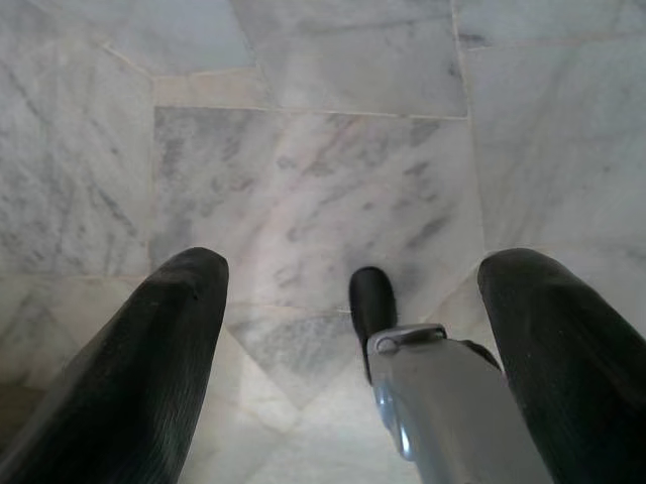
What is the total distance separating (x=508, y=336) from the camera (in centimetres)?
8.6

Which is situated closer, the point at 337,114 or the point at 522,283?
the point at 522,283

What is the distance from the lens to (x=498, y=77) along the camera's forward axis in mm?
628

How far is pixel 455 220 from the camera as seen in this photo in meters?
0.638

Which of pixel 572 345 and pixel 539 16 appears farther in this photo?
pixel 539 16

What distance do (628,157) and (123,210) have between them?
0.809 meters

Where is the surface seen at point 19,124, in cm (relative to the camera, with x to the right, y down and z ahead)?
(-50.5, -19.7, 67.7)

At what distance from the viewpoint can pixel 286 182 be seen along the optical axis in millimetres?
649

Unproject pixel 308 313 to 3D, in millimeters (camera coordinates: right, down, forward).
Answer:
(-24, 114, 656)

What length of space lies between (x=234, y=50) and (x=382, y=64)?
235 millimetres

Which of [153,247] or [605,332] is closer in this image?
[605,332]

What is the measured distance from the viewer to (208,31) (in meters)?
0.646

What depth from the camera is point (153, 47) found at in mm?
654

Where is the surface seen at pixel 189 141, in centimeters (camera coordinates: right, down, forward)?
(-21.6, -16.3, 65.7)

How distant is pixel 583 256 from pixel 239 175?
0.561m

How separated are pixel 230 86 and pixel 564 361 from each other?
0.668 metres

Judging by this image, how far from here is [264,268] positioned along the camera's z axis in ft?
2.158

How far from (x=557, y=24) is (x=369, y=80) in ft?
0.989

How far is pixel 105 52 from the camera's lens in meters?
0.661

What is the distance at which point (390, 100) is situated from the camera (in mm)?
636

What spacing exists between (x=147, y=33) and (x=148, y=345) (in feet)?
2.410
